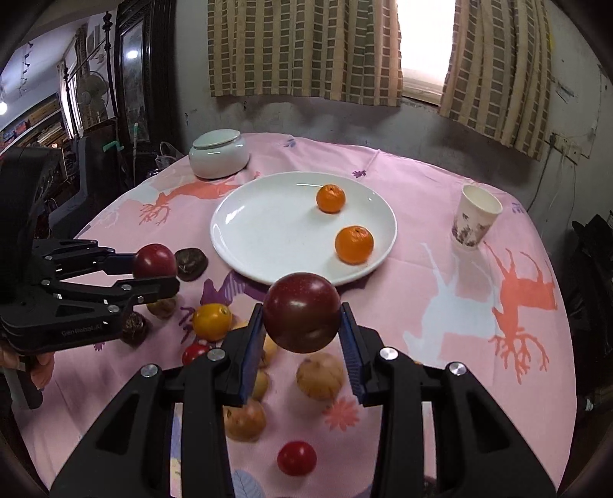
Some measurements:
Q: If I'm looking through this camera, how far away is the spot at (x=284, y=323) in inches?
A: 4.0
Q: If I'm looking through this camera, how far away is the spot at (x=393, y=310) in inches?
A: 9.5
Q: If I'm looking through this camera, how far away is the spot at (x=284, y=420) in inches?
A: 6.4
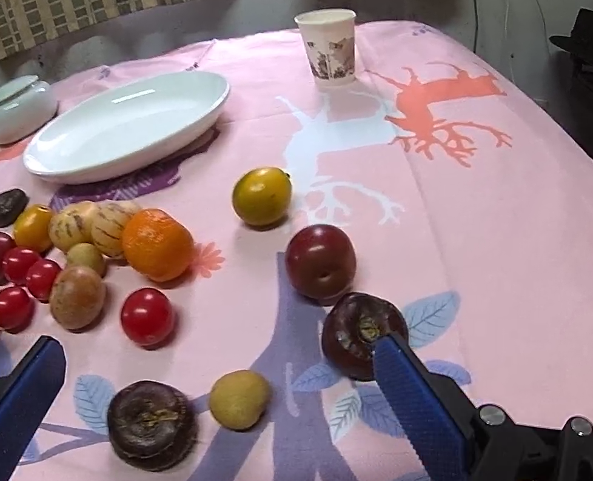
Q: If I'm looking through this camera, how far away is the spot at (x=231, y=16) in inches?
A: 38.1
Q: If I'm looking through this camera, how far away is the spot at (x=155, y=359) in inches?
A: 7.3
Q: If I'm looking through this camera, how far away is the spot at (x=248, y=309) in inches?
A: 8.2
